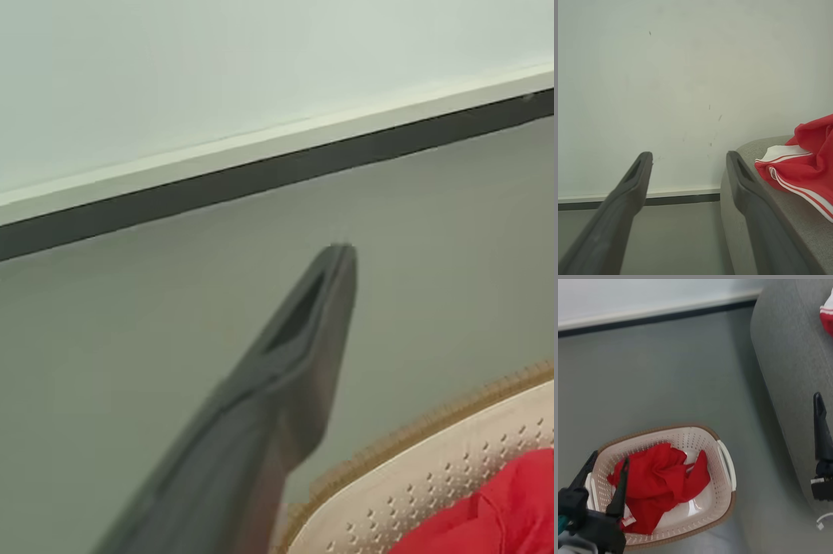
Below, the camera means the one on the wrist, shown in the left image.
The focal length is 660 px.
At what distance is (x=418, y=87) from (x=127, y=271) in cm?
31.8

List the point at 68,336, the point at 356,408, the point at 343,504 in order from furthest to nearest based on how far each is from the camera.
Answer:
the point at 68,336 → the point at 356,408 → the point at 343,504

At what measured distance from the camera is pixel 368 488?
13.72 inches

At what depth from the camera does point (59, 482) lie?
517 millimetres

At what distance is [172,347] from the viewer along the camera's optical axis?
575mm

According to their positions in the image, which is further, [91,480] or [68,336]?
[68,336]

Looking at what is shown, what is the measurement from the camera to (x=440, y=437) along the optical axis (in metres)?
0.350

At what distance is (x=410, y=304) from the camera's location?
1.837 ft

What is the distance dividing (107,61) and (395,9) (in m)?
0.238

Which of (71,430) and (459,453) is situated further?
(71,430)

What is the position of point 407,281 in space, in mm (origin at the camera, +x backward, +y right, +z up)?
(-575, 115, -5)

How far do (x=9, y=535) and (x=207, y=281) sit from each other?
23.2 cm

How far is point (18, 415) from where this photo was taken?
1.832 feet

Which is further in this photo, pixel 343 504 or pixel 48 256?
pixel 48 256

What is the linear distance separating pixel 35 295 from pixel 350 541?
0.380 meters

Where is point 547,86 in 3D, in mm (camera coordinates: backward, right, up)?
(-641, 284, 207)

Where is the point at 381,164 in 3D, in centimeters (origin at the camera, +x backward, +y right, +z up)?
(-67.1, 10.6, 11.8)

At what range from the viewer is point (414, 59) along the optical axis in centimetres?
60.1

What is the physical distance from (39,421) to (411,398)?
0.908ft

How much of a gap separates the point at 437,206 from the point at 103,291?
0.308 m

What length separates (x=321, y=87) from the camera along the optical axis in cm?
60.4

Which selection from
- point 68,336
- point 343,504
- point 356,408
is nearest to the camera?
point 343,504

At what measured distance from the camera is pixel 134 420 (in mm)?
538
